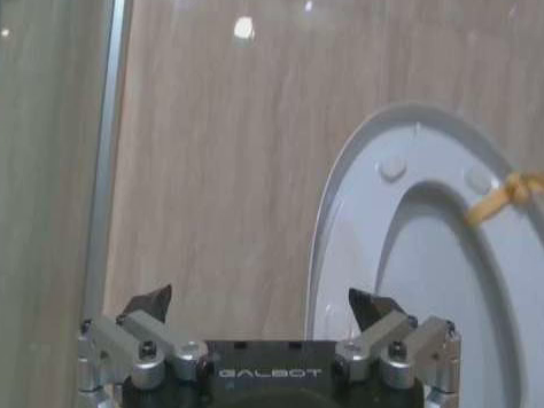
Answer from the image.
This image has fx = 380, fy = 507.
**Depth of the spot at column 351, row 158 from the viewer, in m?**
~0.599 m

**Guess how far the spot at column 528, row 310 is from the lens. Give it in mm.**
~537 mm

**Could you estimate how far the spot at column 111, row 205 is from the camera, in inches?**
~30.9 in

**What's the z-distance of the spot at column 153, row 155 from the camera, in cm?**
~79.9 cm

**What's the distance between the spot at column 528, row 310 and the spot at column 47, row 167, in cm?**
~76.7 cm

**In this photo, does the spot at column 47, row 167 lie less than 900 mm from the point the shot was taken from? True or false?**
True

